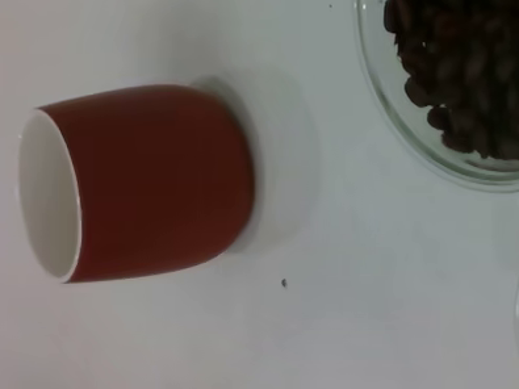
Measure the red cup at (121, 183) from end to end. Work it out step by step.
Real size ≈ 11.2 cm
Edge pixels: (19, 201), (251, 162)
Size in the image = sqrt((251 - 19)^2 + (201 - 162)^2) = 235 px
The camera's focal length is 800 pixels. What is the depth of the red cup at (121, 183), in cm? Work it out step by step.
Depth = focal length * real size / size in the image = 800 * 11.2 / 235 = 38.1 cm
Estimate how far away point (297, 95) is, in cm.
36.4
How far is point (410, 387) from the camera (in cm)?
33.1
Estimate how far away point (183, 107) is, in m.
0.38
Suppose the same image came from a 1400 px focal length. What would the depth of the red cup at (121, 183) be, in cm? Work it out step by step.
Depth = focal length * real size / size in the image = 1400 * 11.2 / 235 = 66.7 cm
